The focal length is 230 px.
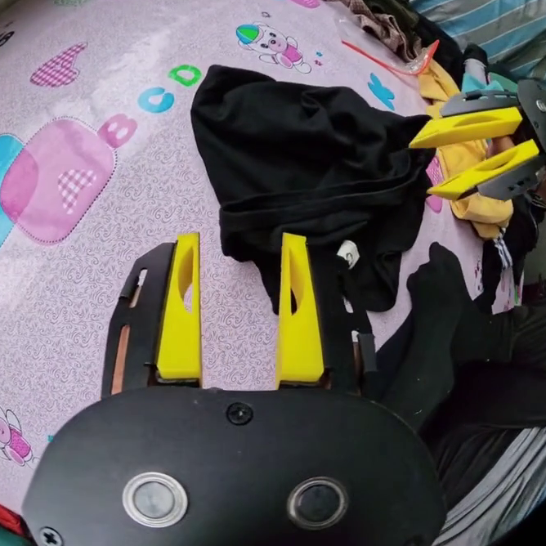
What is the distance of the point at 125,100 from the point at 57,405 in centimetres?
35.4

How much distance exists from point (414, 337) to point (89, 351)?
406 millimetres

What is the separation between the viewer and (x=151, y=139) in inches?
7.73

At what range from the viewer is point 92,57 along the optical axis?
0.152 m

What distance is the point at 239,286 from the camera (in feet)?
0.758

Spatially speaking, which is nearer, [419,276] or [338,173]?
[338,173]

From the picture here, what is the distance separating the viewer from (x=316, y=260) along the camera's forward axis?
0.105 meters

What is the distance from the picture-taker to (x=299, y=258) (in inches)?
4.15

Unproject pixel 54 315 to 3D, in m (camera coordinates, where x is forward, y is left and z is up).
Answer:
(0.156, 0.205, -0.051)

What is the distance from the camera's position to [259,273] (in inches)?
9.41

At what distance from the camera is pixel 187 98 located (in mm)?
212

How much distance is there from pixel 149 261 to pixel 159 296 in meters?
0.022

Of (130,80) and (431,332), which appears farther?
(431,332)

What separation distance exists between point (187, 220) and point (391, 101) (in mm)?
494

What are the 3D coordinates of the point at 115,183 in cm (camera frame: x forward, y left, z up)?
(18.2, 15.6, 8.6)

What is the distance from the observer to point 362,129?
8.70 inches

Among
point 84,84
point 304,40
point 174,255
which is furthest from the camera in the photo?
point 304,40

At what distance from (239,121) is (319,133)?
84 mm

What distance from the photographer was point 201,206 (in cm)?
21.9

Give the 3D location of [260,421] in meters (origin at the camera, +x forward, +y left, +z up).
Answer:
(0.051, 0.002, -0.037)

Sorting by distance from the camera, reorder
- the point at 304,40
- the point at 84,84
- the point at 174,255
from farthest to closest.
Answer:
the point at 304,40
the point at 84,84
the point at 174,255

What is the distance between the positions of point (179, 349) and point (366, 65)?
1.987 feet

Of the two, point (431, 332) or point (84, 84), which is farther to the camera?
point (431, 332)
